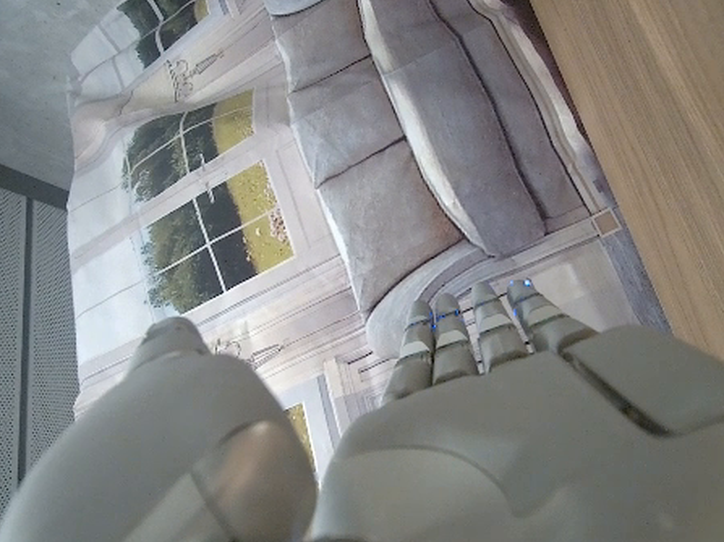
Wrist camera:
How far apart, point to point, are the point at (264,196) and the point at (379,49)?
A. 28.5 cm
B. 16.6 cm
A
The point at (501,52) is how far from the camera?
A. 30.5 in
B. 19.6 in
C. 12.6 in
B
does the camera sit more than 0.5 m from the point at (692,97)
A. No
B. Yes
A
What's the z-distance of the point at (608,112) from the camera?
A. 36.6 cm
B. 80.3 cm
A
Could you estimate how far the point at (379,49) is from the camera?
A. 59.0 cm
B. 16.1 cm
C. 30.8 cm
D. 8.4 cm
A
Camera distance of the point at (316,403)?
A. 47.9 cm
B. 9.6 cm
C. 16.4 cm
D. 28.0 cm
A
